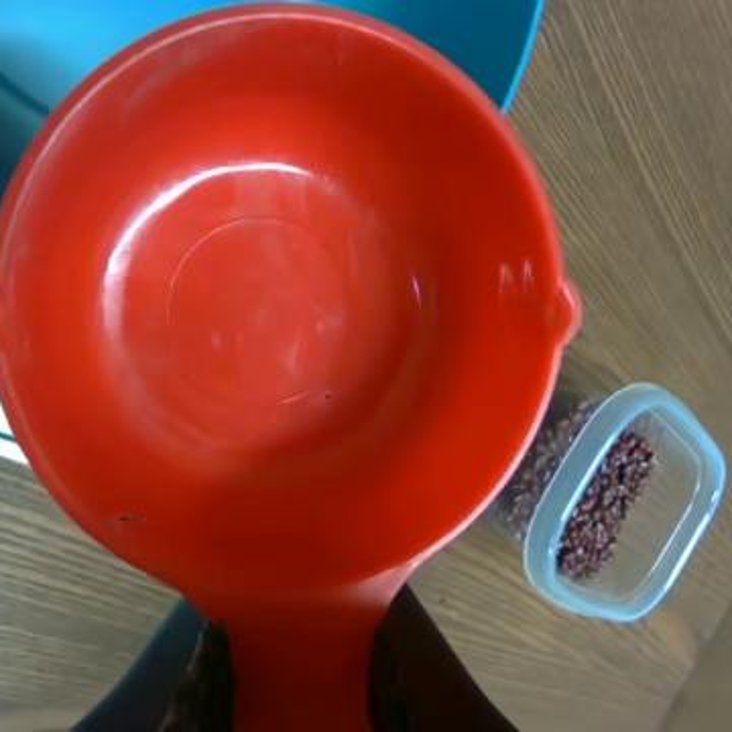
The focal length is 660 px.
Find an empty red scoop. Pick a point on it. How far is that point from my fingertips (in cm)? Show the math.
Where the fingertips would meet: pixel (304, 601), depth ≈ 9.5 cm
Empty red scoop: pixel (267, 306), depth ≈ 10.0 cm
Ahead = object depth − fingertip depth = 10.0 − 9.5 = 0.5 cm
Right of the fingertips ≈ -0.6 cm
Down from the fingertips ≈ -4.3 cm
Distance = √(ahead² + right² + down²) = √(0.5² + (-0.6)² + (-4.3)²) = 4.4 cm
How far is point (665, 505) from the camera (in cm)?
41.4
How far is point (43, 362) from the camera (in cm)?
8.2
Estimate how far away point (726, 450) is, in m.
0.57
